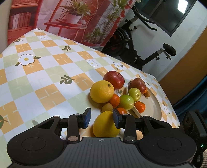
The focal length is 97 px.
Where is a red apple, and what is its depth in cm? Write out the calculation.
Pixel: (114, 80)
Edge pixels: (106, 72), (122, 86)
Size in the image = sqrt((122 - 106)**2 + (86 - 72)**2) = 21 px
Real size ~ 6.2 cm
Distance from the camera = focal length * real size / size in the image = 97 * 6.2 / 21 = 28.6 cm
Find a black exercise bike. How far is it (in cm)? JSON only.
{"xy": [130, 40], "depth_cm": 121.0}
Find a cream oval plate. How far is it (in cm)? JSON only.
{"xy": [152, 104], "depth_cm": 38.0}
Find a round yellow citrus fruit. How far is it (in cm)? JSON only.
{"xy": [102, 91], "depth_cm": 21.2}
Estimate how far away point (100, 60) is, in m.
0.407
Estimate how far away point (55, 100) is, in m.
0.195
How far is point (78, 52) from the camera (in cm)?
36.8
